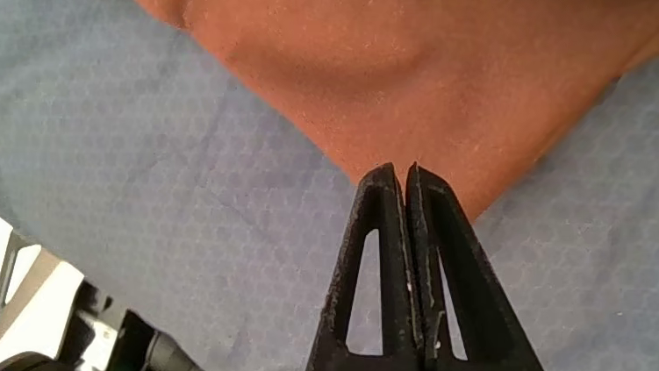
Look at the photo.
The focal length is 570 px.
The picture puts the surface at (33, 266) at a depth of 73.5 centimetres.
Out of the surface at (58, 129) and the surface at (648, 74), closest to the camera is the surface at (648, 74).
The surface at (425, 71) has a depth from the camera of 17.3 centimetres.
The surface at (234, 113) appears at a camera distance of 23.2 centimetres.
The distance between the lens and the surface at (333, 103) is 18.5 centimetres.
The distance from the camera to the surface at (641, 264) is 18.5 centimetres.
